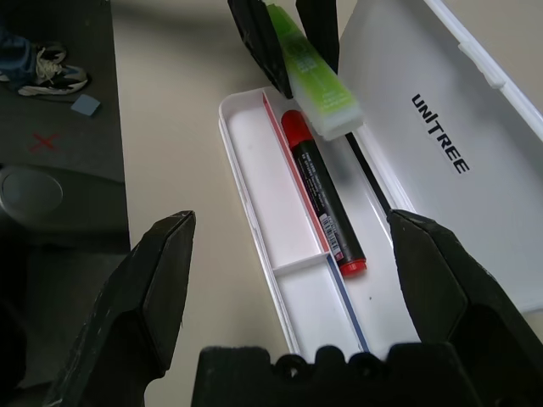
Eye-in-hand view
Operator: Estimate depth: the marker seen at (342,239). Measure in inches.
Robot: 7.6 in.
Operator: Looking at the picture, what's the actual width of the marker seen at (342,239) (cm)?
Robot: 1.7 cm.
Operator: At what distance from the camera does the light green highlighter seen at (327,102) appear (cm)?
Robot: 17.4 cm.
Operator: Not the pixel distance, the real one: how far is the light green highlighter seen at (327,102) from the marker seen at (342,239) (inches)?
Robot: 3.0 in.
